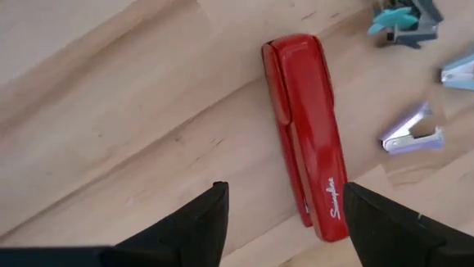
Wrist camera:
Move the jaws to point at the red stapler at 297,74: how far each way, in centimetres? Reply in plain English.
The gripper is lined up with the red stapler once it moves 1.3 centimeters to the right and 4.2 centimeters up.

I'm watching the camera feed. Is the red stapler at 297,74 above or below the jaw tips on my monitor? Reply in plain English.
In the image, the red stapler at 297,74 is above the jaw tips.

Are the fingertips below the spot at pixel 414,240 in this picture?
No.

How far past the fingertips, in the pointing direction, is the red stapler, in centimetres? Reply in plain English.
Moving straight along its axis, the tool tip reaches the level of the red stapler after 9.5 centimeters.

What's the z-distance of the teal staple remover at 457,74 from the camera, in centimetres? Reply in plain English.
The teal staple remover at 457,74 has a depth from the camera of 24.0 centimeters.

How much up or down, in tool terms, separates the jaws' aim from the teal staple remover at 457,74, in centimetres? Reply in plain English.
The vertical component of the teal staple remover at 457,74's offset from the gripper axis, in the wrist image, is 3.9 centimeters up.

